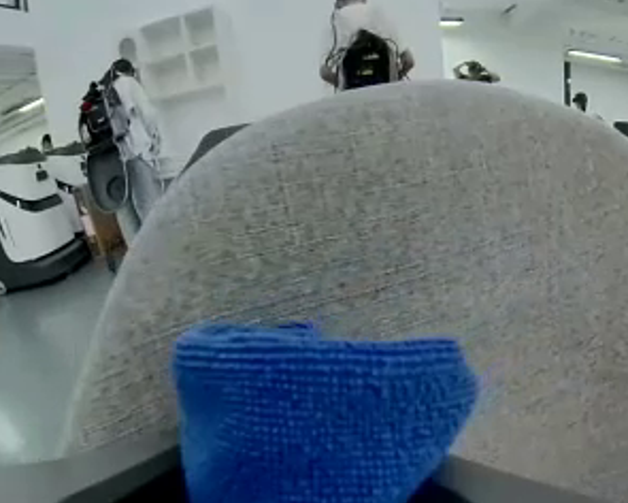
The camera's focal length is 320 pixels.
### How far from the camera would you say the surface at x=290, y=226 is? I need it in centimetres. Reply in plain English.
The surface at x=290, y=226 lies at roughly 11.5 centimetres from the camera.

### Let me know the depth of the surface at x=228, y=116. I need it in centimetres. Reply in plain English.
The z-distance from the camera to the surface at x=228, y=116 is 264.8 centimetres.

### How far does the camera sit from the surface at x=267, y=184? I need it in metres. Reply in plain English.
The surface at x=267, y=184 appears at a camera distance of 0.113 metres.

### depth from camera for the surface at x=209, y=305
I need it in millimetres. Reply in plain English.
The surface at x=209, y=305 lies at roughly 110 millimetres from the camera.

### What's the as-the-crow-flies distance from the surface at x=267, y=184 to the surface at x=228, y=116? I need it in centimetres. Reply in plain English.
The estimated distance from the surface at x=228, y=116 to the surface at x=267, y=184 is 287.4 centimetres.

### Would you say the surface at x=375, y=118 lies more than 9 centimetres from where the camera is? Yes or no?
Yes

